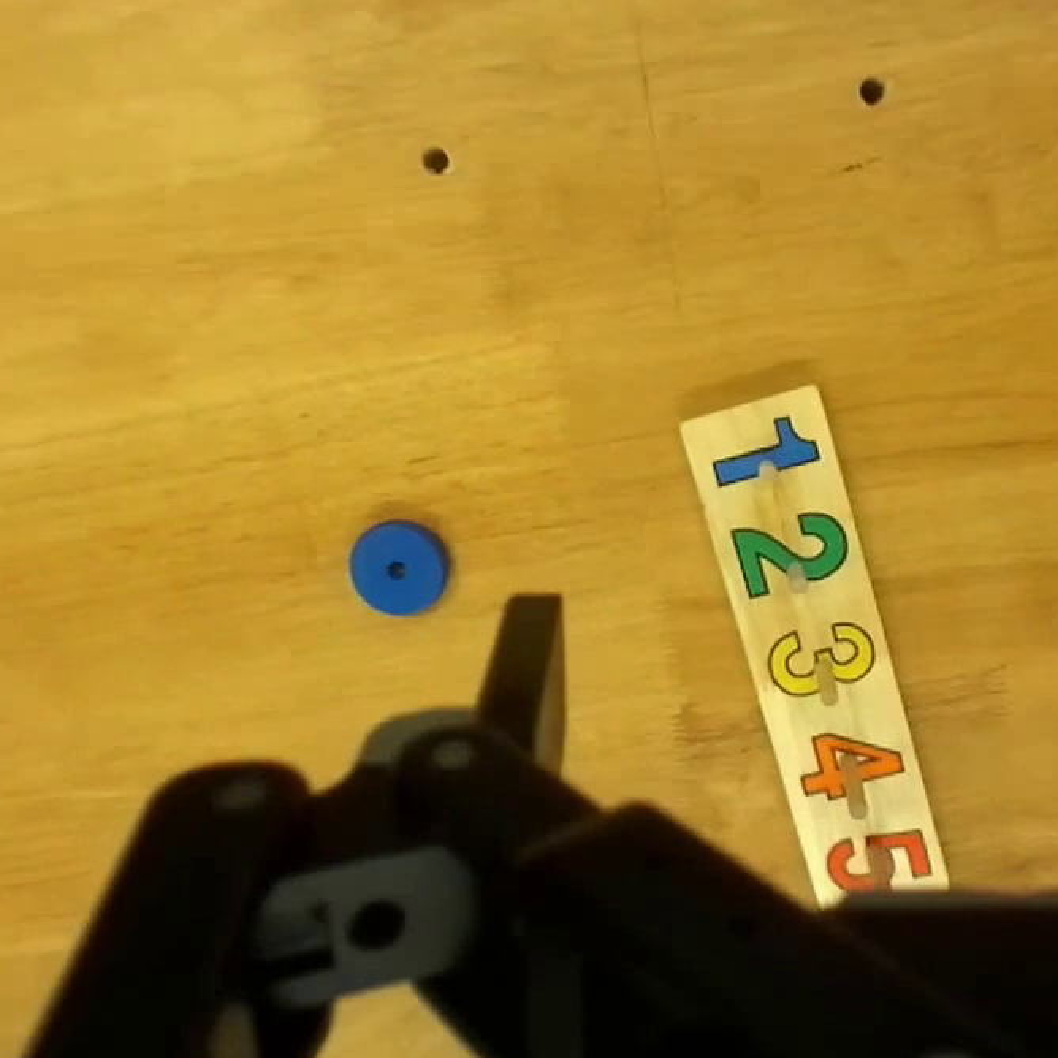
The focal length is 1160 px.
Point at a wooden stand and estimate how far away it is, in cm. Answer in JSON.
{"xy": [818, 615], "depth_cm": 44.7}
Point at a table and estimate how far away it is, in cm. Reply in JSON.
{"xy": [135, 409], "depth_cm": 44.7}
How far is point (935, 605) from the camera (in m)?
0.449
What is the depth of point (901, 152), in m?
0.411
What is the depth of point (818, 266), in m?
0.422
